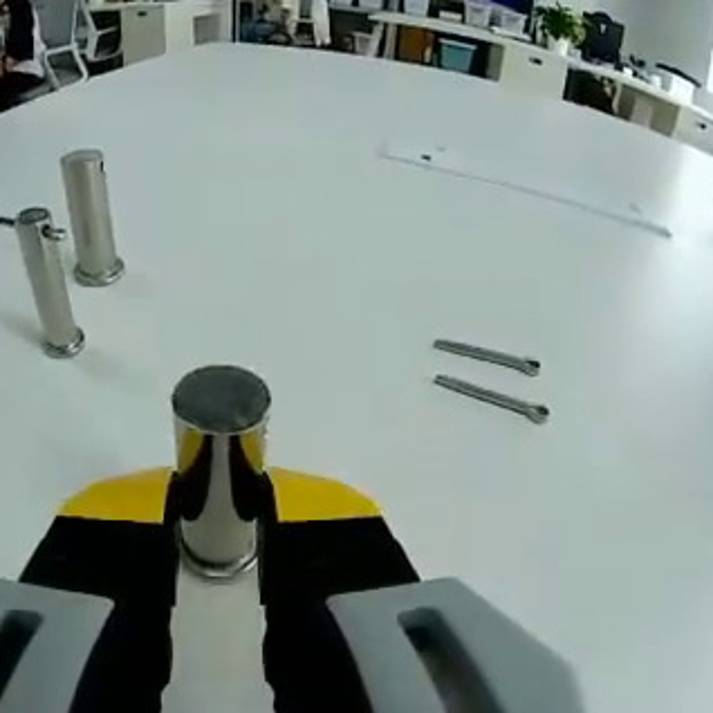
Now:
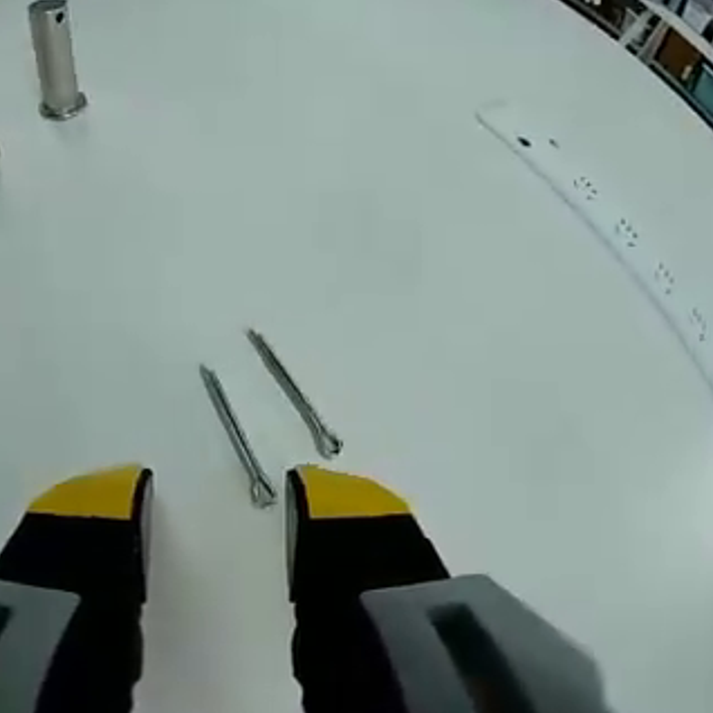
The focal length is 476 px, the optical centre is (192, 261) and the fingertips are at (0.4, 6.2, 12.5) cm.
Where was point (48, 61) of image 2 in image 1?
[87, 218]
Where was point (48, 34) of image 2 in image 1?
[87, 187]
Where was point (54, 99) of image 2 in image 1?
[95, 262]
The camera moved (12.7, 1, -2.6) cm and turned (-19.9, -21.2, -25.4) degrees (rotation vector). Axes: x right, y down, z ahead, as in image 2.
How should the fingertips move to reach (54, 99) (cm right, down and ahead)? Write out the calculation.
Match in image 1: (95, 262)
Lens distortion: noticeable, but triangulation still works here
Without the rotation = (95, 262) rotated by (19.9, 21.2, 25.4) degrees = (317, 89)
Parallax in x = 317 − 54 = 263 px
Pixels from centre = 317 − 192 = 125 px
Depth = (focal length × move right − pixels from centre × move ahead) / parallax = (476 × 12.7 − 125 × (-2.6)) / 263 = (6045.2 − (-325)) / 263 = 6370.2 / 263 = 24.2 cm
Right of the camera ≈ -7.6 cm
Down from the camera ≈ -8.9 cm
Offset = (right, down, depth) − fingertips = (-7.6, -8.9, 24.2) − (0.4, 6.2, 12.5) = (-8.0, -15.1, 11.7) cm
Would the fingertips close on that exact spot? no
